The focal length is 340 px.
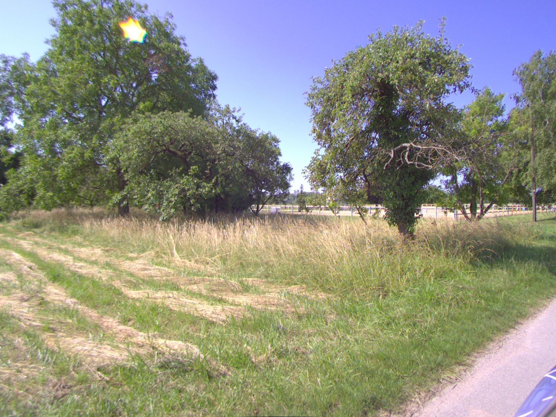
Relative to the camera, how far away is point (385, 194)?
982cm

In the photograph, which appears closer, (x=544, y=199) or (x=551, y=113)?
(x=551, y=113)

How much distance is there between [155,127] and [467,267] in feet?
39.8

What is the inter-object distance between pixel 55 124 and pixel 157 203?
42.5ft

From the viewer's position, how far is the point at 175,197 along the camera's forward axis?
42.0 feet

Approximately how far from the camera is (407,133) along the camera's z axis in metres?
8.84

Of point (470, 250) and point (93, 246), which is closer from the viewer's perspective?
point (470, 250)

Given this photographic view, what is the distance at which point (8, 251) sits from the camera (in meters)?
11.6

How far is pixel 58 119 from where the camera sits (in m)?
21.8

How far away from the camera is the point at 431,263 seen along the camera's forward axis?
739 centimetres

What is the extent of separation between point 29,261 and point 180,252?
4.33m

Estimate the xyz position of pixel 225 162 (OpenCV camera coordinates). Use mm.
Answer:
(-2301, -1953, 15124)

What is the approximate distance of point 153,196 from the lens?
14696mm

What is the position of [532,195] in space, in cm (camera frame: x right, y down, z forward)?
(2490, -123, 3363)

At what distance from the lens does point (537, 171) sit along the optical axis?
93.3 feet

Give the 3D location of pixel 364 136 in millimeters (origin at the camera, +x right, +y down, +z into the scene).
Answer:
(2745, -2212, 10895)

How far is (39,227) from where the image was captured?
20.7 meters

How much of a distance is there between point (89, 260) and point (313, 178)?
6.86 m

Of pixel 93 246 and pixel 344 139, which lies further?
pixel 93 246

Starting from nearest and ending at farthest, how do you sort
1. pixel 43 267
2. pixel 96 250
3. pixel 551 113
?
pixel 43 267
pixel 96 250
pixel 551 113

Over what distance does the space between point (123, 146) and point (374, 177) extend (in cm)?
1022

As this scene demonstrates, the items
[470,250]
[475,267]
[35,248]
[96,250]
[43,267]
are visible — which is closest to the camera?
[475,267]

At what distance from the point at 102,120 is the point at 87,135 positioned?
1.22 meters
